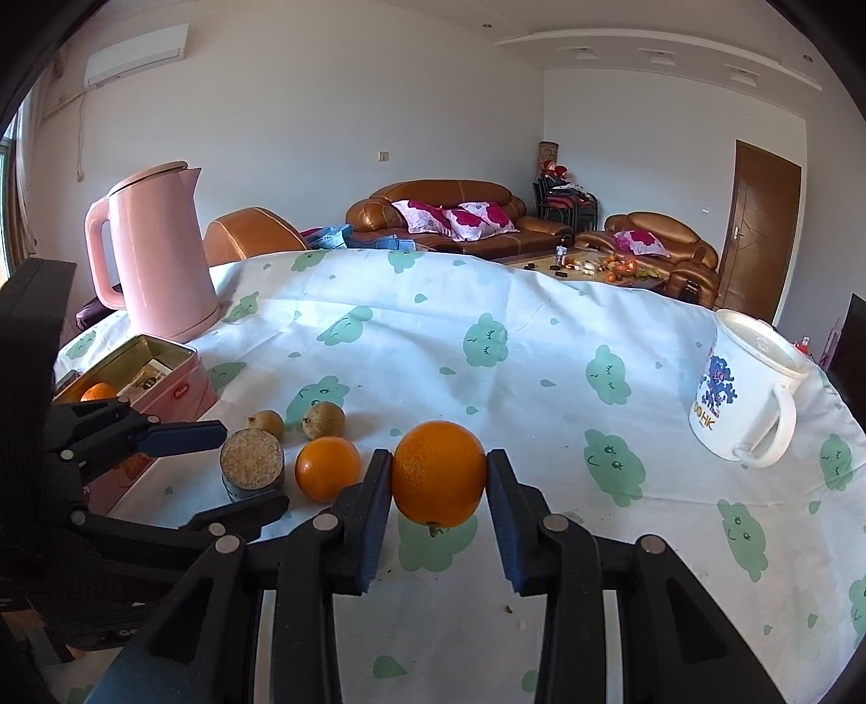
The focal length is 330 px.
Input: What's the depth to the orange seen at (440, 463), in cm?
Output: 10.6 centimetres
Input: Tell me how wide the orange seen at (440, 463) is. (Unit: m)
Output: 0.032 metres
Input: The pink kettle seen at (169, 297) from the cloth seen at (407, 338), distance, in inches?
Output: 11.9 inches
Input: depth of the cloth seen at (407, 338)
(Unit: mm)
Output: 313 millimetres
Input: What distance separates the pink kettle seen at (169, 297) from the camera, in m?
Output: 0.298 metres
